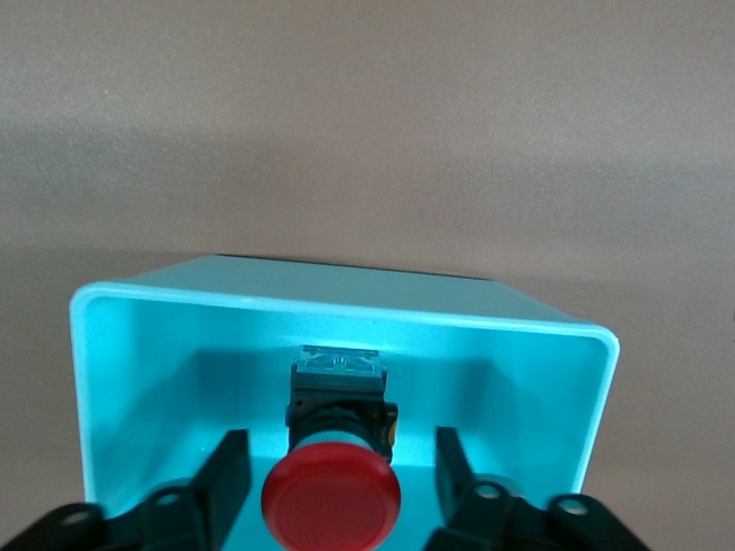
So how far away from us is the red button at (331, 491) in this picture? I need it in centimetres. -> 11.5
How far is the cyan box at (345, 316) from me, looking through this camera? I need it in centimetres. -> 11.7
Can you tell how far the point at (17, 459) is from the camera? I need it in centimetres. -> 20.0
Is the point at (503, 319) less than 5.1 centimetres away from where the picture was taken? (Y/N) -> N.
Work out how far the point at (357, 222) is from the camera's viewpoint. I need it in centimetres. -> 18.0
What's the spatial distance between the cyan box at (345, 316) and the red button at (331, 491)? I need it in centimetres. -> 4.6
